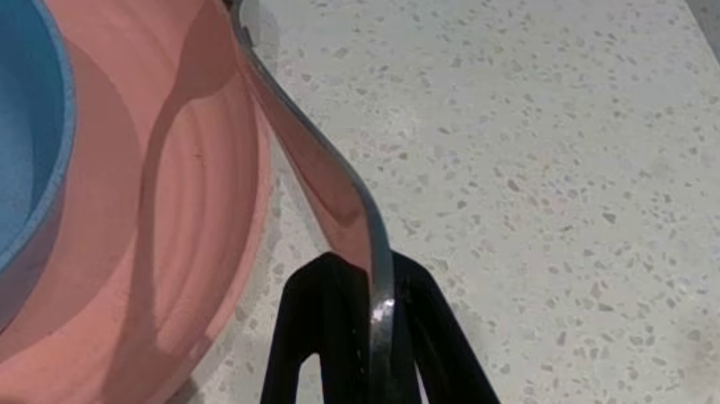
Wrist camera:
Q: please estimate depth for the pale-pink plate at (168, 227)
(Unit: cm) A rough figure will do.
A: 22 cm
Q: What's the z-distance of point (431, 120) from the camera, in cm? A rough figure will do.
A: 28 cm
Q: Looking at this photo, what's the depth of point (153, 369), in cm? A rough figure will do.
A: 20 cm
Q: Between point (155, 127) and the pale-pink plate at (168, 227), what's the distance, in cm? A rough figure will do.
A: 3 cm
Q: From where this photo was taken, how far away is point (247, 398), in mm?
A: 220 mm
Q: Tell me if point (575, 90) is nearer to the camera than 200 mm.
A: no
